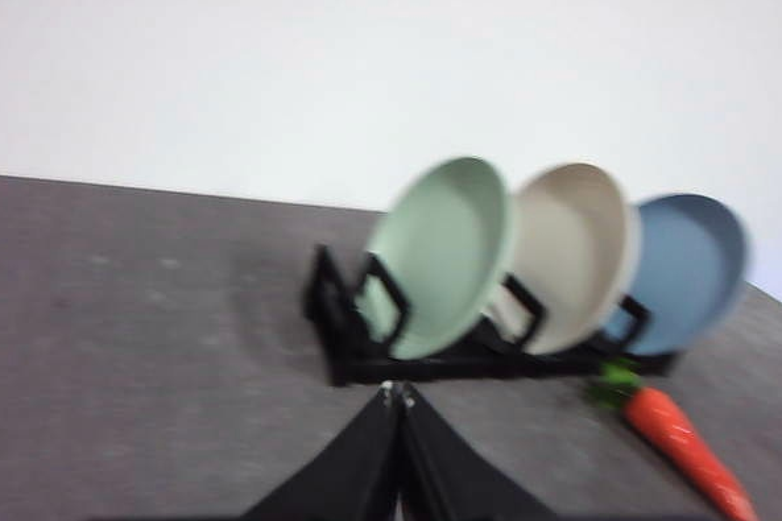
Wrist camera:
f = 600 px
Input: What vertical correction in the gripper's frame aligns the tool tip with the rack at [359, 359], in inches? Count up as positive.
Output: -6.9
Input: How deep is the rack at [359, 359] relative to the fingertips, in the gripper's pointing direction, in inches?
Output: 13.8
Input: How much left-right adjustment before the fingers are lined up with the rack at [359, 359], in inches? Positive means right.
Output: -1.3
